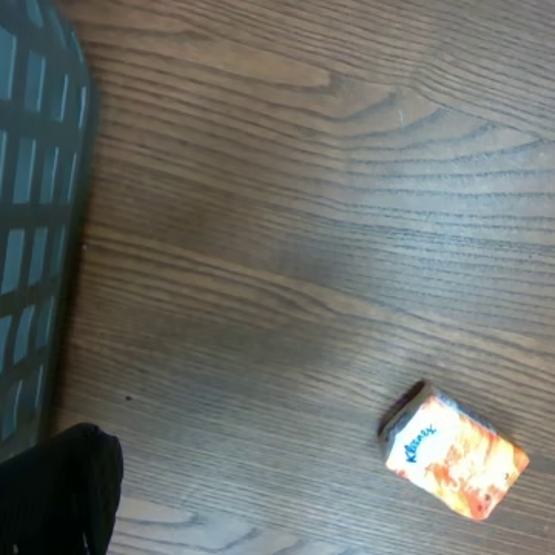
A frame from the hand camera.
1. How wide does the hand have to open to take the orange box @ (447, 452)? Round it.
About 2 inches, judging by the image.
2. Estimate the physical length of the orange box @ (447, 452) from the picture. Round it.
Best guess, 3 inches.
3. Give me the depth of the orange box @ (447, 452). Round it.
Around 12 inches.
